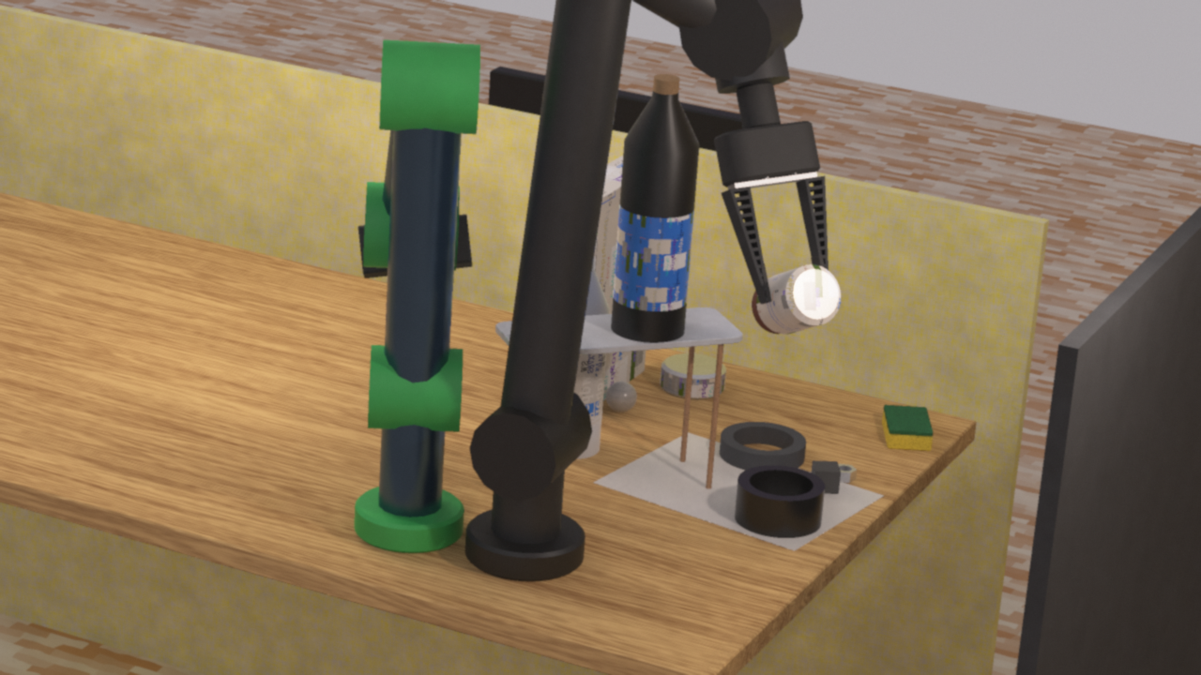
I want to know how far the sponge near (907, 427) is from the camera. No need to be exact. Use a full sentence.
The sponge near (907, 427) has a depth from the camera of 12 ft.

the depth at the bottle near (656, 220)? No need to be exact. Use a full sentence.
The distance from the camera to the bottle near (656, 220) comes out to 11 ft.

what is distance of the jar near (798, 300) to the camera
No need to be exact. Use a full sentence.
Judging by eye, the jar near (798, 300) is 10 ft from the camera.

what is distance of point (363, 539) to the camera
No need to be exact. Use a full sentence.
The image puts point (363, 539) at a depth of 11 ft.

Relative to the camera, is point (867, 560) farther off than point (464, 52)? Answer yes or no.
yes

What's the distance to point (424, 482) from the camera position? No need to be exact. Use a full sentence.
The distance between the lens and point (424, 482) is 11 ft.

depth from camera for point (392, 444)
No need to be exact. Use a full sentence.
From the lens, point (392, 444) is about 11 ft away.

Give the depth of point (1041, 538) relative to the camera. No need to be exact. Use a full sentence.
Judging by eye, point (1041, 538) is 10 ft from the camera.

